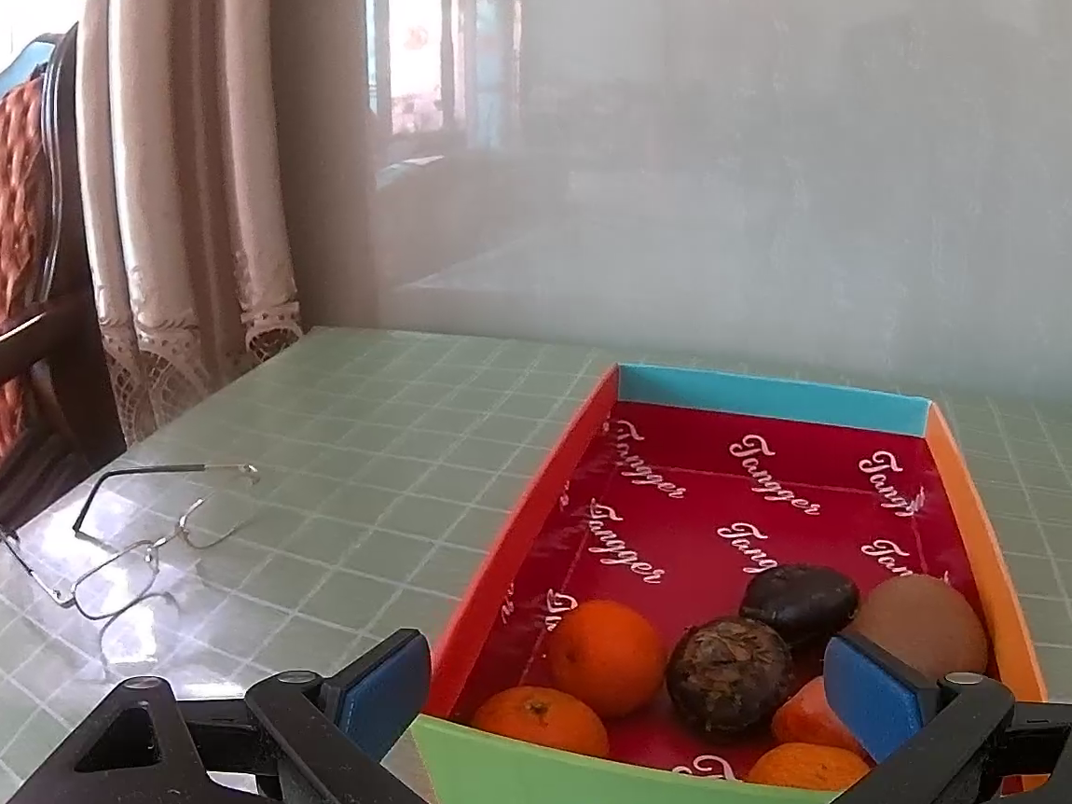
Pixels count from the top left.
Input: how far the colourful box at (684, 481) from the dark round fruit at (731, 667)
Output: 6.3 inches
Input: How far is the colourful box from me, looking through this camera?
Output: 14.3 inches
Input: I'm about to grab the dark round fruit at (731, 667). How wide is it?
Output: 1.6 inches
